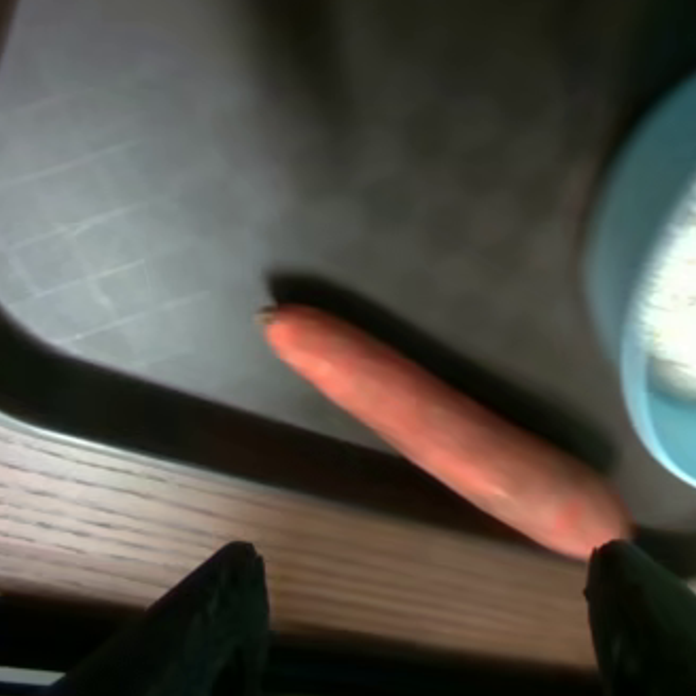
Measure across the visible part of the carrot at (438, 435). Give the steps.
True size ≈ 2.2 cm
Opposite edges: (420, 465), (463, 394)
Apparent size = √((463 - 420)² + (465 - 394)²) = 83 px
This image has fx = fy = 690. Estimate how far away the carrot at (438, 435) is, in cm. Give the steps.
Depth = focal length × true size / apparent size = 690 × 2.2 / 83 = 18.3 cm
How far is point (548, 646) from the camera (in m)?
0.278
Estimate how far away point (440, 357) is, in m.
0.190
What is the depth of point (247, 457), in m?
0.179
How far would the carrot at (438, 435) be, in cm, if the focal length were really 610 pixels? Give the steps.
Depth = focal length × true size / apparent size = 610 × 2.2 / 83 = 16.2 cm
